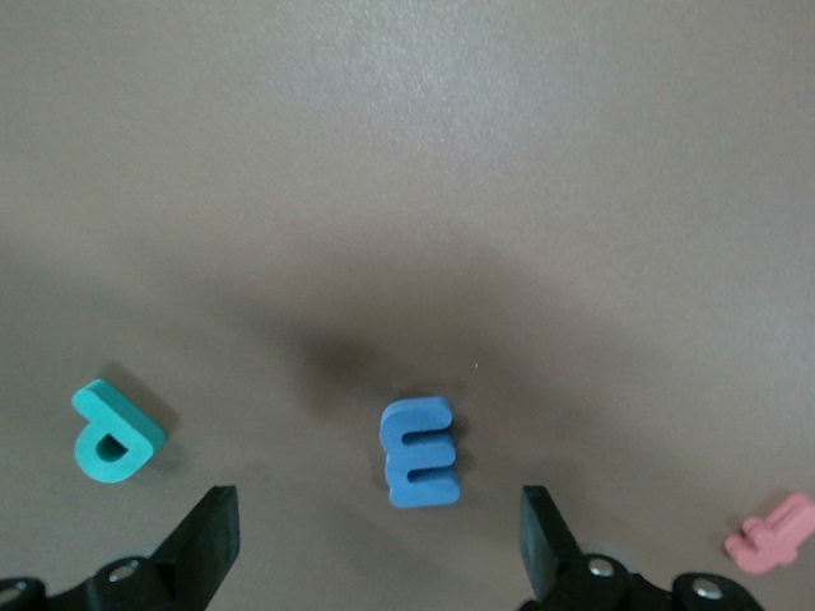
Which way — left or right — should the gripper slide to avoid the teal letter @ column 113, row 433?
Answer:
Right.
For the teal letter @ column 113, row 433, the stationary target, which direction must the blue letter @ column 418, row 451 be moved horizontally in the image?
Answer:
Left.
